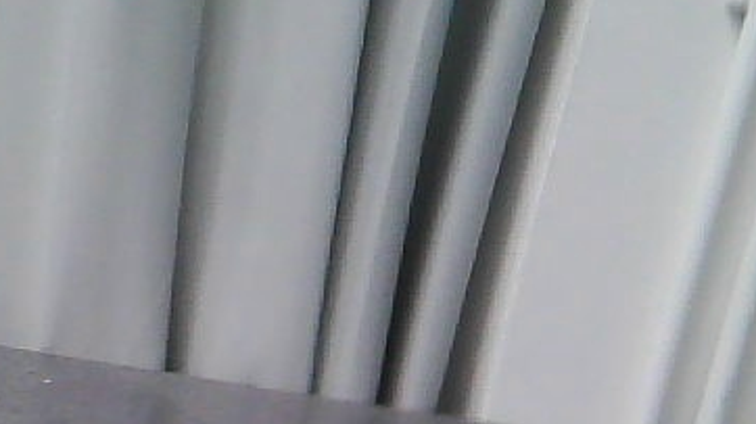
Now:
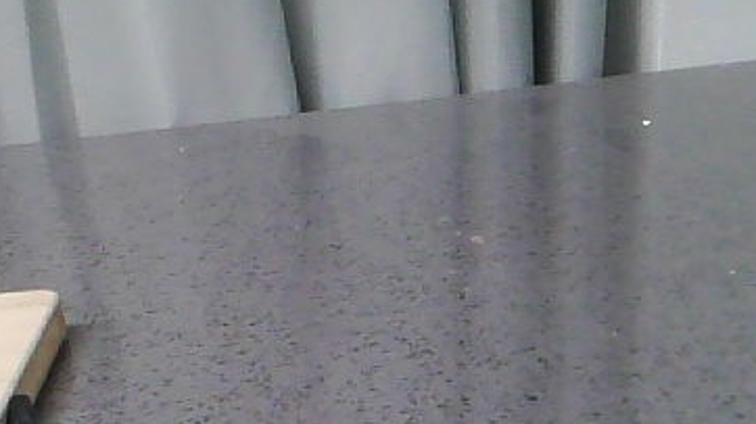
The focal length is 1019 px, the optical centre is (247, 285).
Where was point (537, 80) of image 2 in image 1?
[380, 400]
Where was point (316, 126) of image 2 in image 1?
[176, 390]
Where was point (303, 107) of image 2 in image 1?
[168, 366]
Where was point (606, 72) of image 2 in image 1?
[439, 409]
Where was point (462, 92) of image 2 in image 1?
[313, 393]
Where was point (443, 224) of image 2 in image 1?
out of view
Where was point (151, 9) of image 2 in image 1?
[55, 241]
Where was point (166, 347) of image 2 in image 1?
out of view
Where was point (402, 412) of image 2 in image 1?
out of view
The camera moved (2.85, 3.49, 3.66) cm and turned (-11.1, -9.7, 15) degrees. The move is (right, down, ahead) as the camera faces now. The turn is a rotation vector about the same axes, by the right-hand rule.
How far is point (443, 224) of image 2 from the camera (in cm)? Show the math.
Match in image 1: out of view, so can't triangulate
Depth by eye ≈ 48.0 cm
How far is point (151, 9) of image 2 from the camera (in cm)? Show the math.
Match in image 1: (55, 241)
Lens distortion: small
Corrected for the turn = (55, 241) rotated by (11.1, 9.7, -15) degrees = (195, 73)
Shift in y = 73 - 9 = 64 px
Pixels from centre = 73 - 285 = -212 px
Depth = (focal length · move down - pixels from centre · move ahead) / shift = (1019 · 3.49 - (-212) · 3.66) / 64 = (3556.31 - (-775.92)) / 64 = 4332.23 / 64 = 67.7 cm
